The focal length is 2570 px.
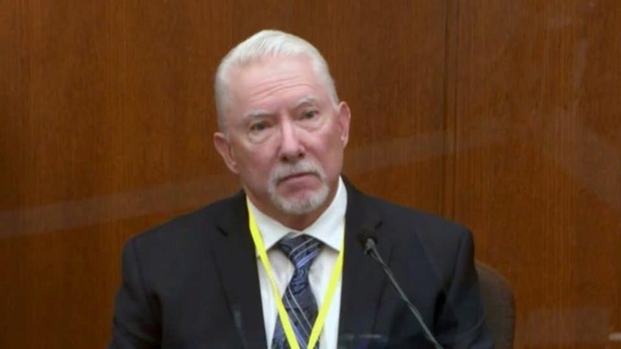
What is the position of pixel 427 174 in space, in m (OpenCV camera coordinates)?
(0.40, 0.00, 8.87)

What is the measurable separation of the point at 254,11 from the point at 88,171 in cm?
84

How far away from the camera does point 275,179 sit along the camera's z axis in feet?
19.2

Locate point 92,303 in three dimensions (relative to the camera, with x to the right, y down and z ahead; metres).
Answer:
(-0.78, 0.46, 9.20)

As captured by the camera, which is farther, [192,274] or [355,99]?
[355,99]

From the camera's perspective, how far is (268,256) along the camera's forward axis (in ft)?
19.9

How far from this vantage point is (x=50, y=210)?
9.14 metres

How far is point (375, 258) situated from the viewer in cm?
507

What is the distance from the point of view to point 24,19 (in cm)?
902

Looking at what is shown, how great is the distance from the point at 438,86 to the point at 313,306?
300cm

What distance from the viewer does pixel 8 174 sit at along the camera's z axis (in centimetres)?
917

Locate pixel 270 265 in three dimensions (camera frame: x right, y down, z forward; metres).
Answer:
(-0.09, 0.21, 6.04)

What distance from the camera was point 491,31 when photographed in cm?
862

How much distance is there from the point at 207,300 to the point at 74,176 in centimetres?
321

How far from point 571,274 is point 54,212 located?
1865mm

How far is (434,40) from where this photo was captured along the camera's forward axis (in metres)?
8.74

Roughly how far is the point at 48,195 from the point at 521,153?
171cm

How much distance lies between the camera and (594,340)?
8.72 meters

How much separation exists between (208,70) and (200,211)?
2565mm

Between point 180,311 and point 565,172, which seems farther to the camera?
point 565,172

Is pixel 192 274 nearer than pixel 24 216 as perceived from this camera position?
Yes
